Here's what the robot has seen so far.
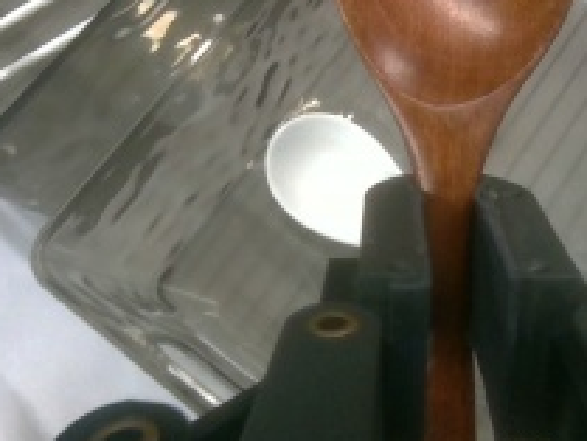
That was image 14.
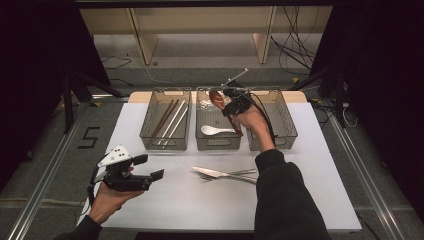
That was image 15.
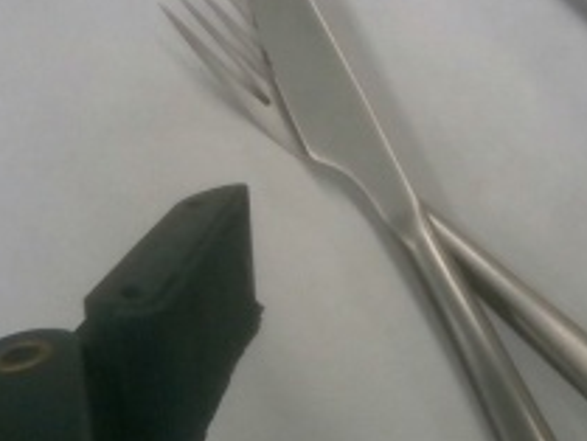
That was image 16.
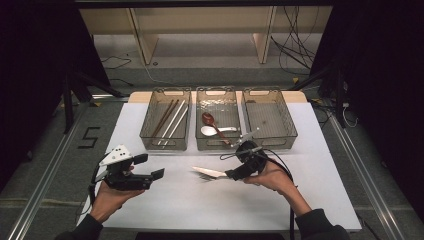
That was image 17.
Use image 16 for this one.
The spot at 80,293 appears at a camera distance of 7 inches.
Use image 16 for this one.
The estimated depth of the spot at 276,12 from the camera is 7 inches.
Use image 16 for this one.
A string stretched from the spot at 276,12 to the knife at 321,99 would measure 1 inch.
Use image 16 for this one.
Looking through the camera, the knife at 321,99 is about 7 inches away.
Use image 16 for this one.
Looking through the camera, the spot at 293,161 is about 7 inches away.
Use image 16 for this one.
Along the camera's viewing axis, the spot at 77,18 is 8 inches out.
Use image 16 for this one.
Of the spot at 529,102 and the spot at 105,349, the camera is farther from the spot at 529,102.
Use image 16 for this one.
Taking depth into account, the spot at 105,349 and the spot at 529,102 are 5 inches apart.
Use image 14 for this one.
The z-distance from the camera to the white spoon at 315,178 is 9 inches.
